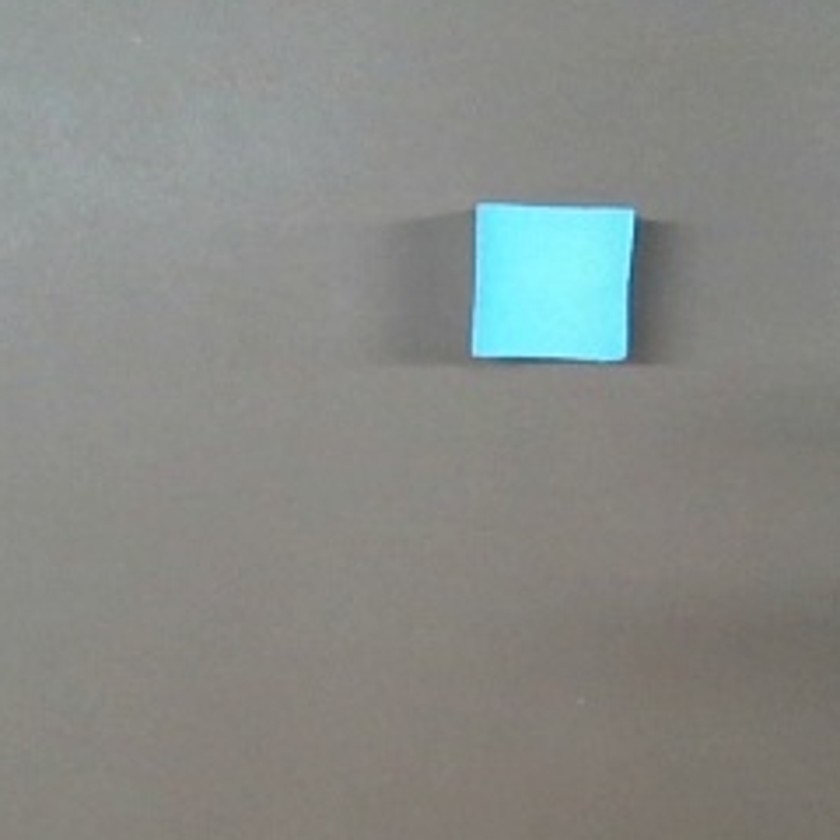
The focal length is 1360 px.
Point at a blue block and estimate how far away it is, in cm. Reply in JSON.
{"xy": [554, 267], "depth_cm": 52.6}
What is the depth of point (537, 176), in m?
0.58
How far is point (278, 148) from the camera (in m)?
0.58
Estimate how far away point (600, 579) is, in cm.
60.6
